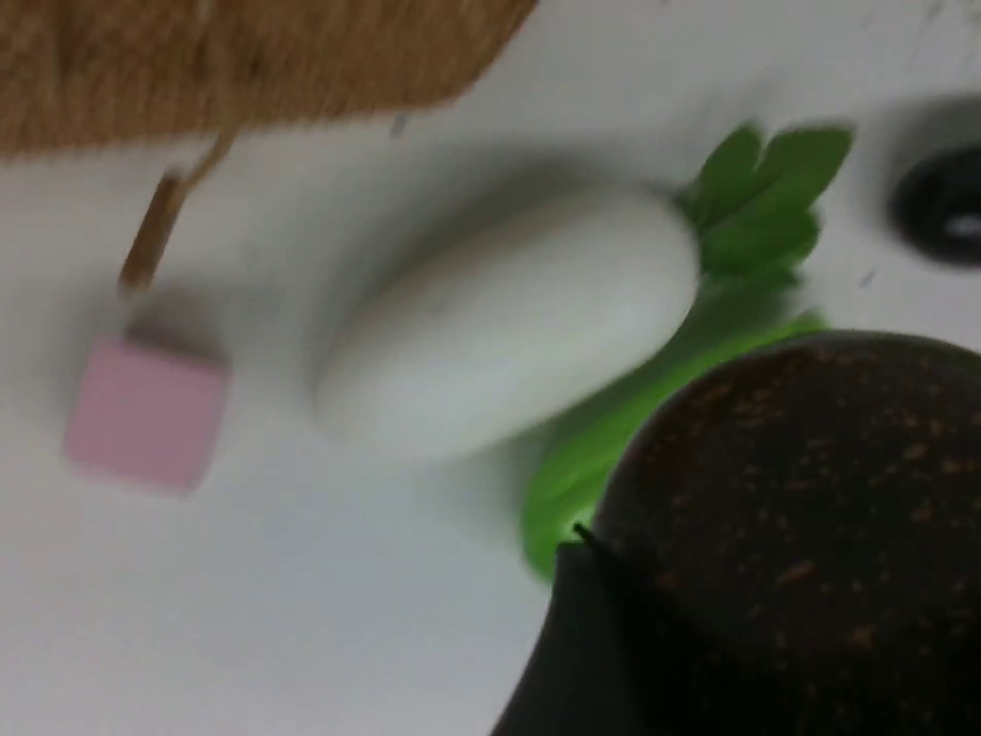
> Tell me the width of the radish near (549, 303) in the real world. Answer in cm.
The radish near (549, 303): about 5.9 centimeters.
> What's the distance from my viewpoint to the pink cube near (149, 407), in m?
It's 0.262 meters away.
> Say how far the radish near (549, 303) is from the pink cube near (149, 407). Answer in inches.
approx 4.7 inches
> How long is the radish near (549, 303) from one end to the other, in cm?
I make the radish near (549, 303) about 13.4 centimeters.
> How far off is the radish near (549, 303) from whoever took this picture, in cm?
The radish near (549, 303) sits about 27.1 centimeters away.
